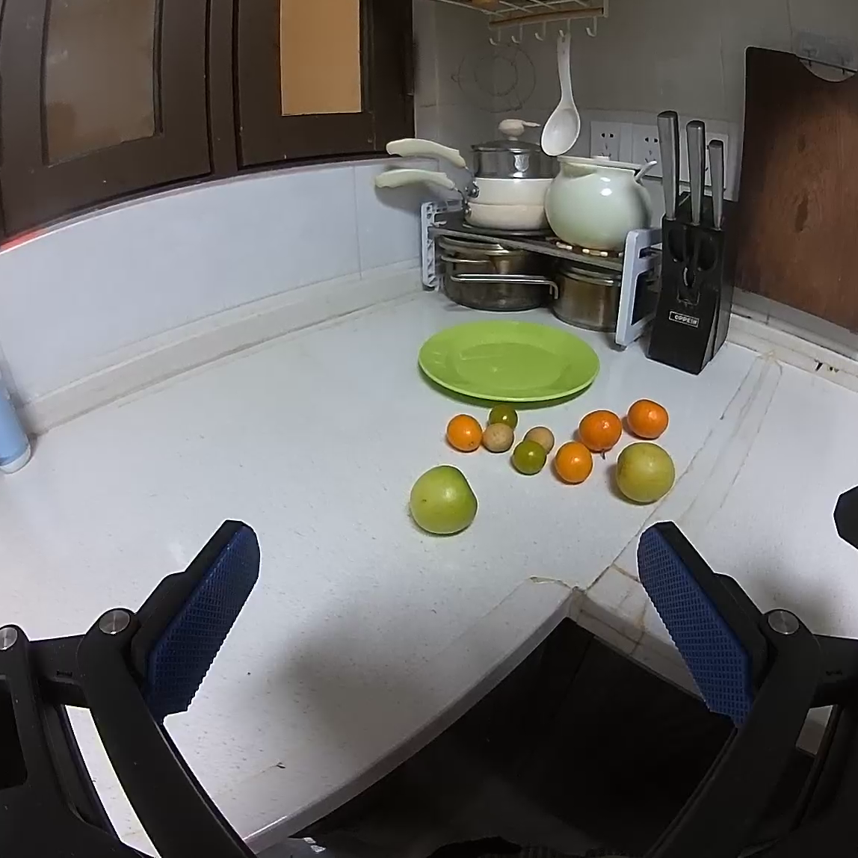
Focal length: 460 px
the wooden cutting board at (817, 222) is the destination; in depth from the camera, the large green fruit at (443, 505) goes farther
Horizontal move in the image needed to bring the large green fruit at (443, 505) to the wooden cutting board at (817, 222): right.
Measured against the wooden cutting board at (817, 222), the green plate at (484, 360) falls to the left in the image.
toward the green plate at (484, 360), the camera-relative depth direction for the large green fruit at (443, 505): farther
Considering only the image's vertical axis, the way the green plate at (484, 360) lies from the large green fruit at (443, 505) is up.
In image terms, the vertical direction the large green fruit at (443, 505) must move to reach the wooden cutting board at (817, 222) is up.
